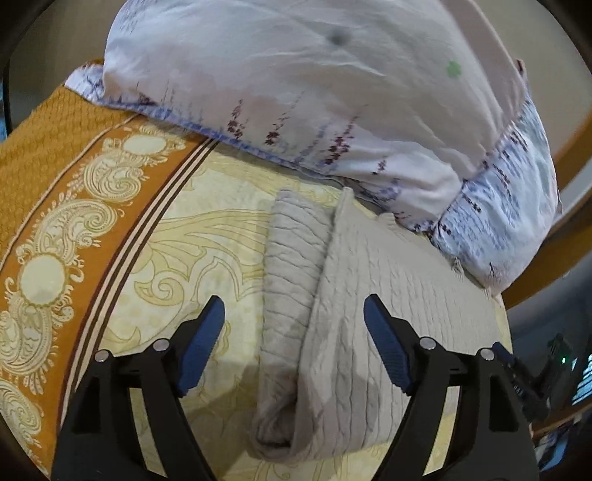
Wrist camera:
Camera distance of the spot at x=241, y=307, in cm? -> 13.8 cm
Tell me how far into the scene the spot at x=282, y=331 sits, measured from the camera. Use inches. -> 5.1 in
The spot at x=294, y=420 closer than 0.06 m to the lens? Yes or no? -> No
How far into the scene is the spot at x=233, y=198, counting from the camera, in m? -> 0.184 m
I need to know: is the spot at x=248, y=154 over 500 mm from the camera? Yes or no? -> No
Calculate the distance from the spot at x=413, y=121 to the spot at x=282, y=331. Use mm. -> 229 mm
